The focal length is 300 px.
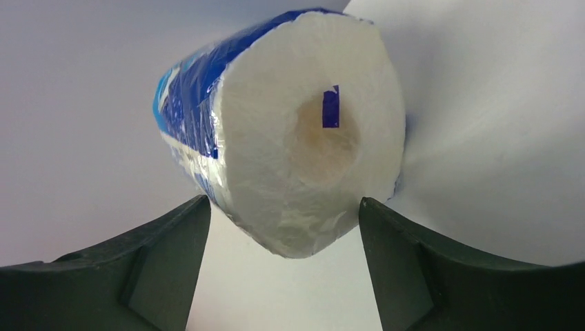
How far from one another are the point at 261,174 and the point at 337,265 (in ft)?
0.370

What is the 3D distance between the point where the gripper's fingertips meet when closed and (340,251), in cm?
7.2

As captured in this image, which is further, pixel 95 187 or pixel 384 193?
pixel 95 187

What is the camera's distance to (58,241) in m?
0.444

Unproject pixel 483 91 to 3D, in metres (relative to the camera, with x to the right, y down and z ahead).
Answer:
(0.085, -0.032, 0.129)

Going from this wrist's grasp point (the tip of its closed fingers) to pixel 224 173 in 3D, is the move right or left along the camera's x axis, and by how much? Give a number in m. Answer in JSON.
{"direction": "left", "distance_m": 0.022}

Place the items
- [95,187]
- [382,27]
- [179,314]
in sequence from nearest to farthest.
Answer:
[179,314] < [382,27] < [95,187]

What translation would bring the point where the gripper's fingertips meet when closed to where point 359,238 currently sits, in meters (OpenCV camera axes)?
(0.046, 0.027, 0.036)

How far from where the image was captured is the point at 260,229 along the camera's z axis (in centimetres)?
12.5

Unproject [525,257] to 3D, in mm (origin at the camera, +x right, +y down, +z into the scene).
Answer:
(91, 36, 114)

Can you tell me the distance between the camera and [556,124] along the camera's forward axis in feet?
0.355

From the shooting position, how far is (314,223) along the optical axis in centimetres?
13.4

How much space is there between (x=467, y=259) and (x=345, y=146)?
0.238 feet

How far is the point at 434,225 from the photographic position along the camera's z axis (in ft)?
0.476

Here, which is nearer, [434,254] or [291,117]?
[434,254]

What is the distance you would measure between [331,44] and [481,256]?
0.090 m

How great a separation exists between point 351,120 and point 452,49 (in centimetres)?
6.2

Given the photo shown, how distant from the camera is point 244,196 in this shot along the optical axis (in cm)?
11.8

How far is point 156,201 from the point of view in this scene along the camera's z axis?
0.413 metres

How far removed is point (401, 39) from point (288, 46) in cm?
8.7

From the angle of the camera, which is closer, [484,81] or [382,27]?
[484,81]

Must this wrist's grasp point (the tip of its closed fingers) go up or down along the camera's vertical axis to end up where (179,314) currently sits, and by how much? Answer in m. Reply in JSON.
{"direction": "down", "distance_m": 0.036}

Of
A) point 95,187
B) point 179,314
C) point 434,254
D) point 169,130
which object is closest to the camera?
point 434,254

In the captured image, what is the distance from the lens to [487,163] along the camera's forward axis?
0.417 ft

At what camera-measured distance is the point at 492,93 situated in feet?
0.415

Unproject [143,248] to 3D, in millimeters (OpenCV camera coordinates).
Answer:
(-40, 23, 81)

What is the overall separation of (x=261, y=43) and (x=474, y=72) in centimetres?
9.6
